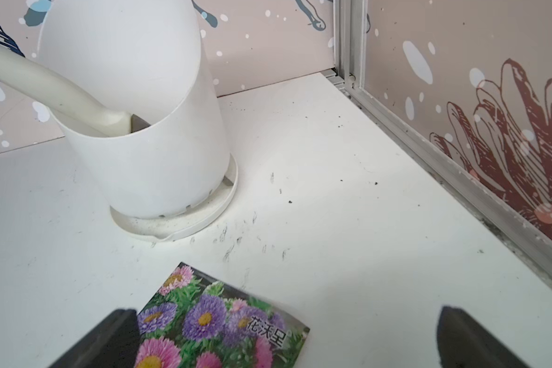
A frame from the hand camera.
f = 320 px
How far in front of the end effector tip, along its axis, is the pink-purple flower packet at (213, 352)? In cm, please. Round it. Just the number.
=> 6
